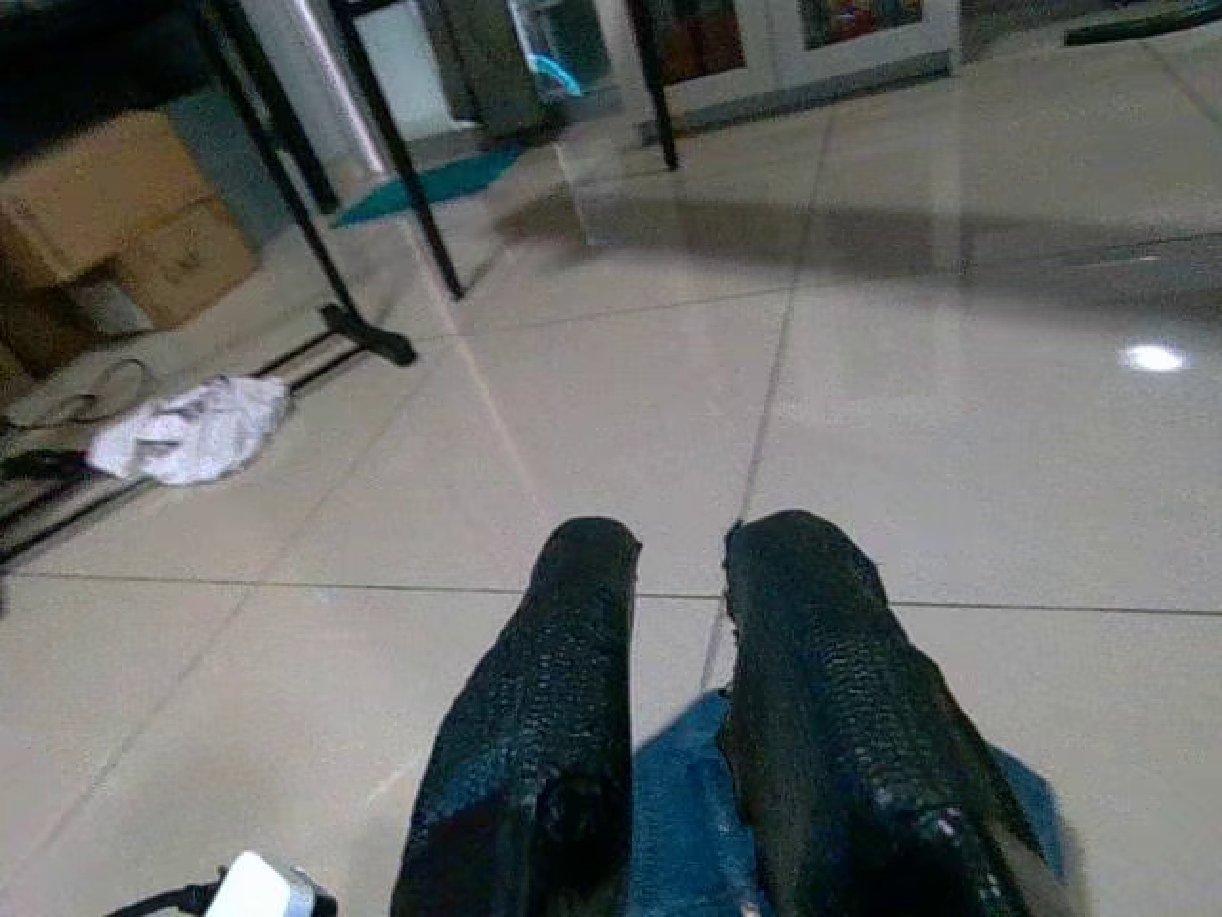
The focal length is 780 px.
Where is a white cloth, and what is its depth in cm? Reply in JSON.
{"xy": [193, 438], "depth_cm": 121.1}
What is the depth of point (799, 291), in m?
1.08
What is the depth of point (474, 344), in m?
1.24
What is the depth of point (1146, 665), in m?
0.54
